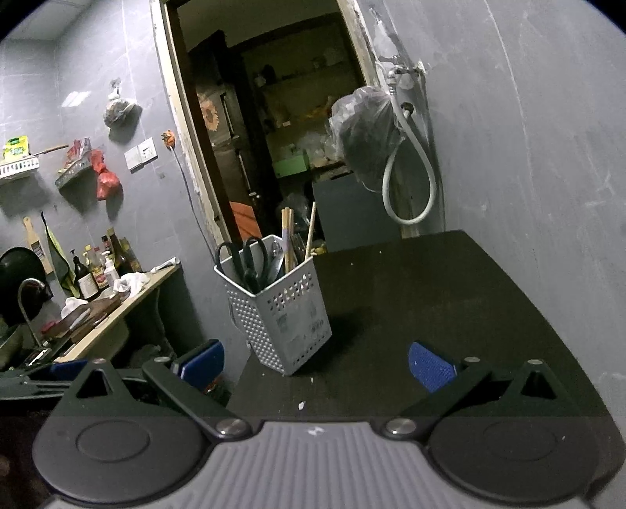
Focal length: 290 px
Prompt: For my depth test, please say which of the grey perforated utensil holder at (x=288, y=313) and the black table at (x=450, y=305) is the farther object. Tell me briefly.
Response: The black table is farther.

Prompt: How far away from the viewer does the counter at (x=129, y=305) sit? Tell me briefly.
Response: Around 87.9 centimetres.

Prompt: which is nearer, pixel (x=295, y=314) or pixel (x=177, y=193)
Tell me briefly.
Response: That's pixel (x=295, y=314).

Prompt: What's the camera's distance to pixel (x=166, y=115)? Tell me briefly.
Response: Looks like 93.6 centimetres.

